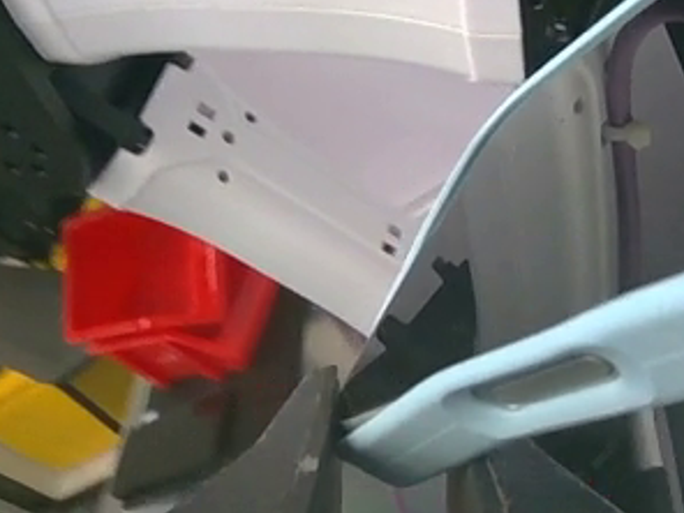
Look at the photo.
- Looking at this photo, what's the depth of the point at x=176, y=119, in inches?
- 15.2 in
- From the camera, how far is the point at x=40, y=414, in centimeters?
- 250.6 cm
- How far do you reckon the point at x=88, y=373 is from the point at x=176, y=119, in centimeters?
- 201.3 cm
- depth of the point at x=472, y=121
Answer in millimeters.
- 776 mm
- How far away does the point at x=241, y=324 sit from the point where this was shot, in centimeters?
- 81.3 cm
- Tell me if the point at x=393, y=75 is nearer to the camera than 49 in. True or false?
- True
